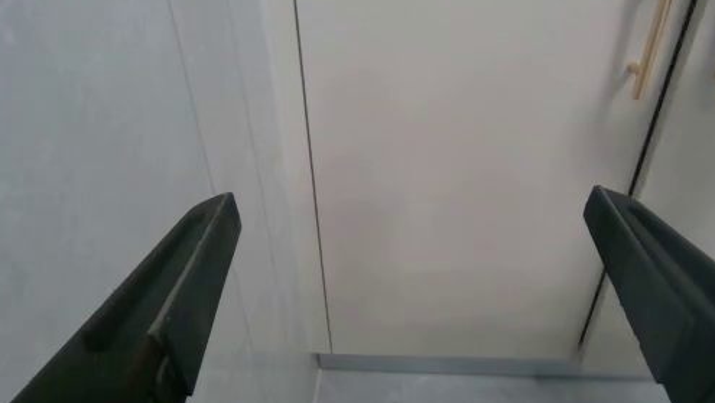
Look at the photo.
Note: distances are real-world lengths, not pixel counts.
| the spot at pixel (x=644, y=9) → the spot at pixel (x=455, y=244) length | 343 mm |
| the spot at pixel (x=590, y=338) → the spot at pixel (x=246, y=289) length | 570 mm |
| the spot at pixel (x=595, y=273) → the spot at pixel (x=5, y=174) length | 679 mm |
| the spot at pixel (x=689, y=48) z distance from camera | 486 mm |
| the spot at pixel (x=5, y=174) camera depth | 170 mm |
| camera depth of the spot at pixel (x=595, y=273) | 650 mm |
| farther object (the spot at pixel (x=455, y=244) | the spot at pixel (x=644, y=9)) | the spot at pixel (x=455, y=244) |
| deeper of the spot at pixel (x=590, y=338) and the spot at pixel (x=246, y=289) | the spot at pixel (x=590, y=338) |
